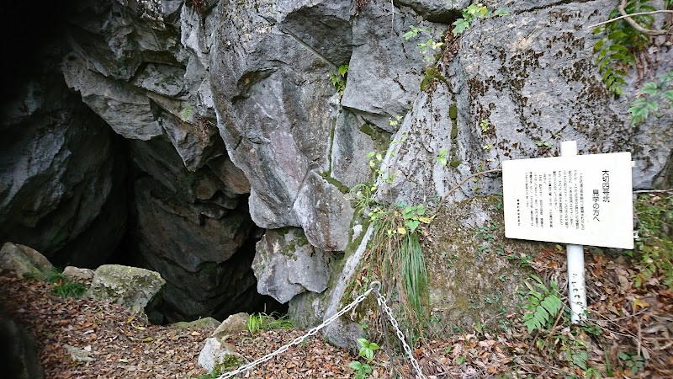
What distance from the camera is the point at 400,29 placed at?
163 inches

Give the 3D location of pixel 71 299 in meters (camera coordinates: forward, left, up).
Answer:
(5.64, 4.17, -1.72)

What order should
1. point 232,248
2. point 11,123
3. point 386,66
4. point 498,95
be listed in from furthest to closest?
point 232,248, point 11,123, point 386,66, point 498,95

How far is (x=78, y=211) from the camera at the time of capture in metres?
9.09

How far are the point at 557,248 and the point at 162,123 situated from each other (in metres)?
8.04

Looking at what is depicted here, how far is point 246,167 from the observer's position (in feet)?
19.0

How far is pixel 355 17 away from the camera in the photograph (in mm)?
4375

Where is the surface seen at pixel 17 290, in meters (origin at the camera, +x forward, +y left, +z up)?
(5.56, 4.94, -1.56)

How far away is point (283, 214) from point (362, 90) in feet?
7.87

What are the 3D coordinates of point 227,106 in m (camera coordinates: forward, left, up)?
(5.36, 1.62, 1.24)

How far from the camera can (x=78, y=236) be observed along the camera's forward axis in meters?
9.30

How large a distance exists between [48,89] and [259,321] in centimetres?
706

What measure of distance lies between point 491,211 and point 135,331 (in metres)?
5.26

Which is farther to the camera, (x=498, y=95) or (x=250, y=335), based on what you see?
(x=250, y=335)

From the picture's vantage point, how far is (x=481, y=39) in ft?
11.6

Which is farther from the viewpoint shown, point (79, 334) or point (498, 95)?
point (79, 334)

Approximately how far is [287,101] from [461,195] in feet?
8.73

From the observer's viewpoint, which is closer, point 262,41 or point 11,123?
point 262,41

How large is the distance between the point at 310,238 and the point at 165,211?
22.9 feet

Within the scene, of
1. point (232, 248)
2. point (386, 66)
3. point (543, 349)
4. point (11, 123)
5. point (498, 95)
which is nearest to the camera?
point (543, 349)

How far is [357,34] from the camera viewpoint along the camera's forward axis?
4.44 metres

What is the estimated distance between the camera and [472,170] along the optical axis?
3564 millimetres

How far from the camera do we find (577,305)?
2682 millimetres
